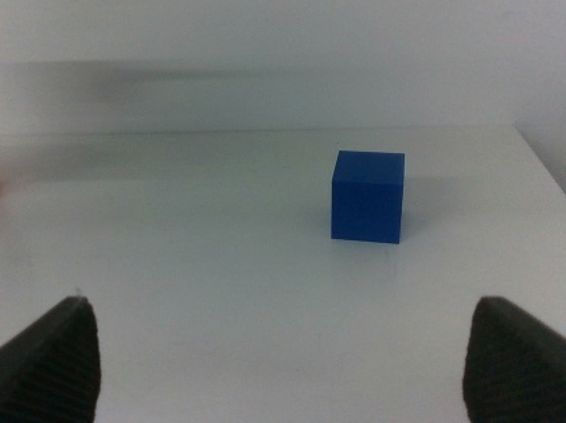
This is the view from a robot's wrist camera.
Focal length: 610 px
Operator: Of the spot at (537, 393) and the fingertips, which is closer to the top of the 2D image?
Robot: The fingertips
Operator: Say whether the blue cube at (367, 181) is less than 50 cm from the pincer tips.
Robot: Yes
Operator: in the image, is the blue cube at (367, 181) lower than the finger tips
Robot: No
